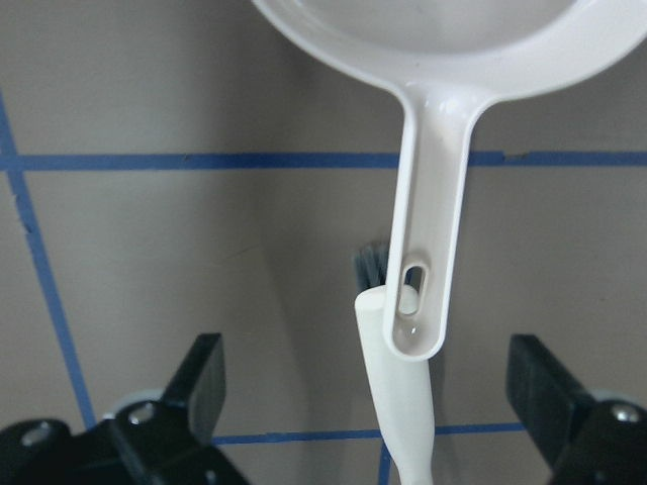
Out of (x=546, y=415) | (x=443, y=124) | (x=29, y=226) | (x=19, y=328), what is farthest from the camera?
(x=19, y=328)

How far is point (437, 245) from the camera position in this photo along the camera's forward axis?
0.275 m

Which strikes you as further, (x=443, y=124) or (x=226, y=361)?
(x=226, y=361)

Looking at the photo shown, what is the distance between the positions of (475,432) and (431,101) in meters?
0.255

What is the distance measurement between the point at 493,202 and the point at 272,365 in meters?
0.184

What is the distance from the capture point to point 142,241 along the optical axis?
0.947 feet

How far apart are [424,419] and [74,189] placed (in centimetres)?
24.9

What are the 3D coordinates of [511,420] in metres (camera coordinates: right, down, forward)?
(0.140, 0.138, 0.358)

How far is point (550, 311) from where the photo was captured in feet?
1.068

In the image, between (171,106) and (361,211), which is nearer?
(171,106)

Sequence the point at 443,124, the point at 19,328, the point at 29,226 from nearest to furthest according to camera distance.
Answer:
1. the point at 443,124
2. the point at 29,226
3. the point at 19,328

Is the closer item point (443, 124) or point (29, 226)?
point (443, 124)

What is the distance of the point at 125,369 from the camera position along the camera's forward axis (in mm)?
321

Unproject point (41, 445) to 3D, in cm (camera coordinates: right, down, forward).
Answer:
(-5.6, 4.0, 9.1)

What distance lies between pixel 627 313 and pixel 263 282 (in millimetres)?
257

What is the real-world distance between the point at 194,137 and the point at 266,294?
108mm

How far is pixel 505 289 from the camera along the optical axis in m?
0.317

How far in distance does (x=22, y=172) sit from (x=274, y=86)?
15.3 centimetres

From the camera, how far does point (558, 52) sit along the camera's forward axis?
25.7 cm

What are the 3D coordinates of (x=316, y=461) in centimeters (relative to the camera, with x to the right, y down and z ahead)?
(-0.8, 16.9, 35.9)

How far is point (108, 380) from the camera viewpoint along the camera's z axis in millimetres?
323

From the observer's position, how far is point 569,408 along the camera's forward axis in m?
0.103

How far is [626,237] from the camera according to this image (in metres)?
0.309
